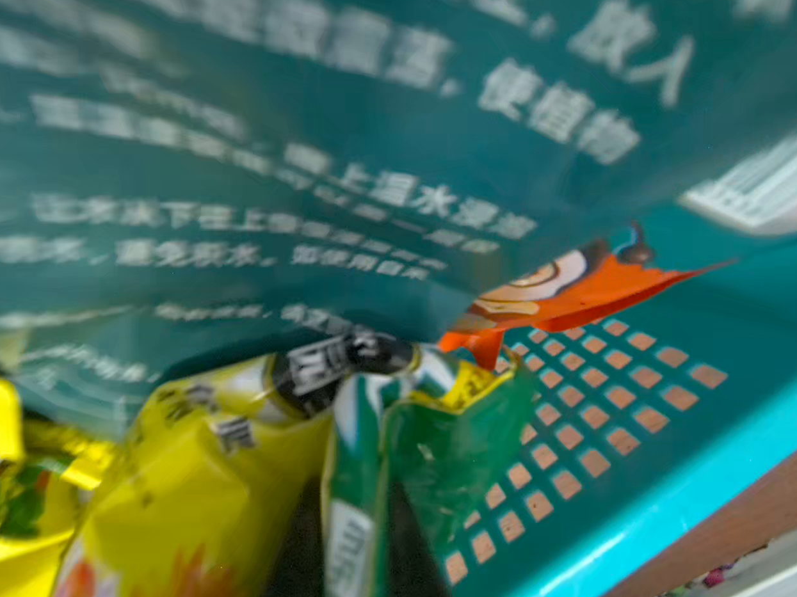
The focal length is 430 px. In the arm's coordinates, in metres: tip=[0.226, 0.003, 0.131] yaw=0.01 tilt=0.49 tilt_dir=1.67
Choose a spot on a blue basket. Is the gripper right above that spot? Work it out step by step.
Blue basket: at (730, 366)
Where the gripper would land: (347, 510)
Offset right in the picture: about 0.111 m
Offset up in the picture: about 0.024 m
Picture right, in the arm's axes = (cos(yaw), sin(yaw)) = (cos(0.01), sin(0.01)) = (1.000, 0.010)
Picture up, in the arm's axes = (-sin(yaw), cos(yaw)) = (-0.010, 1.000)
Move = offset right * picture right + offset up * picture up = 0.111 * (1.000, 0.010) + 0.024 * (-0.010, 1.000) = (0.111, 0.025) m
Target = tip + move = (0.226, 0.003) + (0.111, 0.025) = (0.337, 0.028) m
Length of the move = sqrt(0.111^2 + 0.025^2) = 0.114 m
Lined up (within 0.02 m)? 0.114 >= 0.02, so no
